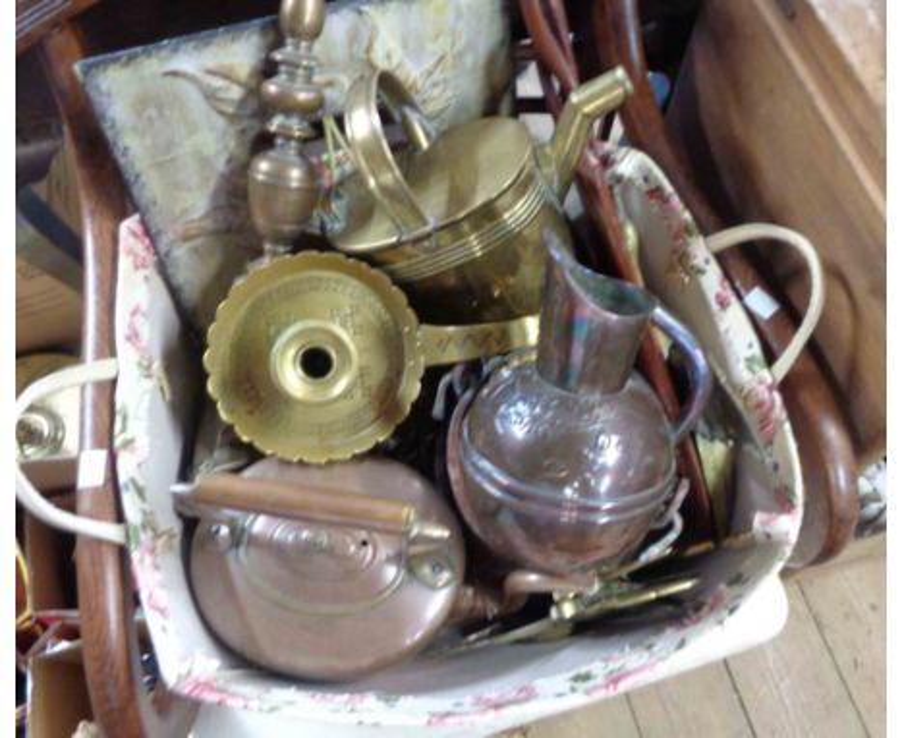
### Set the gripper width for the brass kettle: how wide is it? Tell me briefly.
Maybe 25.0 cm.

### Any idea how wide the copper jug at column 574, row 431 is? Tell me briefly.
15.3 cm

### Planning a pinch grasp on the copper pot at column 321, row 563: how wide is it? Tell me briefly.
20.4 cm

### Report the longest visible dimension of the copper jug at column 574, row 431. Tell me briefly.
It comes to about 21.6 cm.

